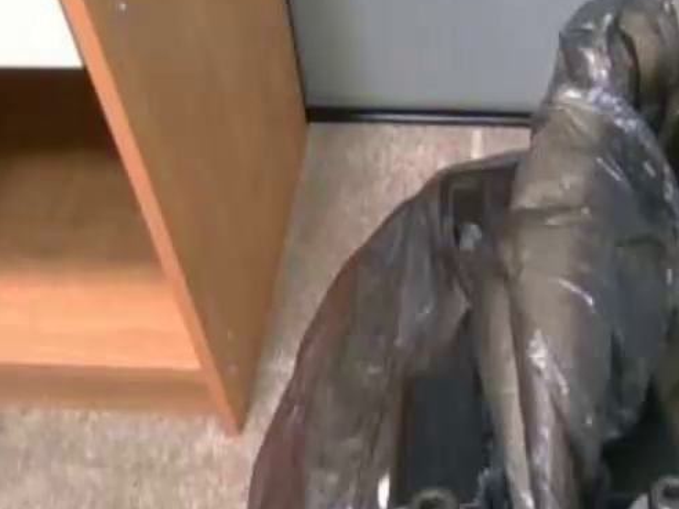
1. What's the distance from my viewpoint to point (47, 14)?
I'd say 38.2cm.
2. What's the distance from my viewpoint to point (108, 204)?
I'd say 67.9cm.
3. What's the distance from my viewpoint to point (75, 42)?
I'd say 39.7cm.
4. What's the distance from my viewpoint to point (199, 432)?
I'd say 60.5cm.
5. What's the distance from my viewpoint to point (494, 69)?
I'd say 69.9cm.
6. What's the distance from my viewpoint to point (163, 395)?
I'd say 60.0cm.
